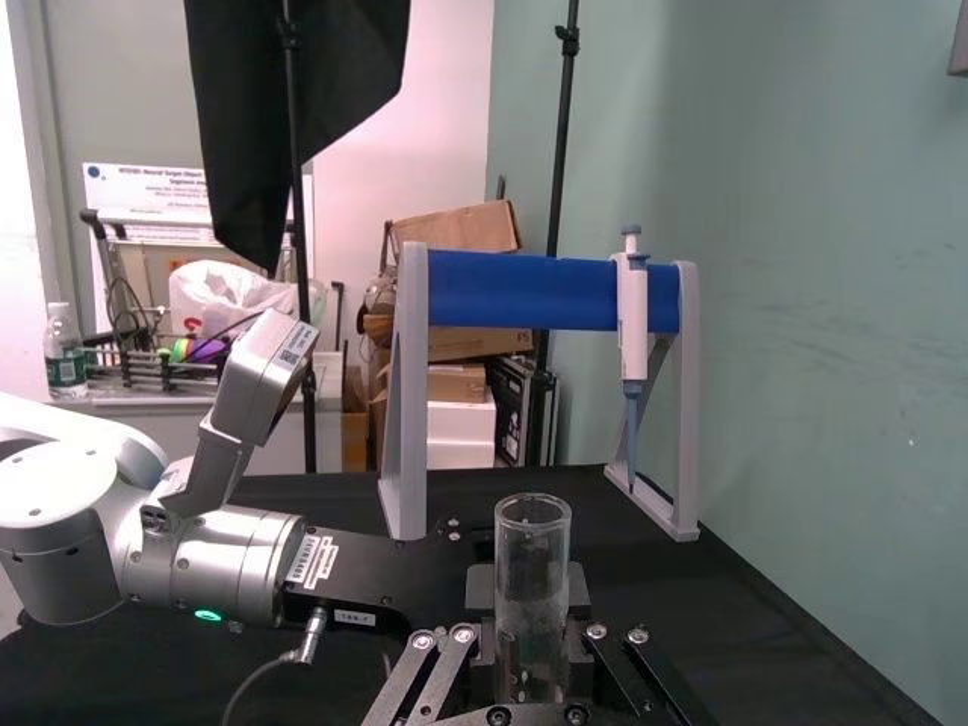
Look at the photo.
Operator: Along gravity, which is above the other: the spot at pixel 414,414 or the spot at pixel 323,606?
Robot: spot at pixel 414,414
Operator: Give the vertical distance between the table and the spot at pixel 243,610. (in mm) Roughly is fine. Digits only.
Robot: 109
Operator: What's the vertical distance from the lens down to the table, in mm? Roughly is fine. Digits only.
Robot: 302
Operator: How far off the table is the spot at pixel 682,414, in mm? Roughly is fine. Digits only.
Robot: 127
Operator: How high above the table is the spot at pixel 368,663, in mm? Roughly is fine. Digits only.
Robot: 0
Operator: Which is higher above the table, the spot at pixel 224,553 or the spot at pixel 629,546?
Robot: spot at pixel 224,553
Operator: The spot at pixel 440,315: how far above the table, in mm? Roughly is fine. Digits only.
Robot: 219
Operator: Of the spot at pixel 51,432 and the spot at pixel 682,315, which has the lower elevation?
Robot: spot at pixel 51,432
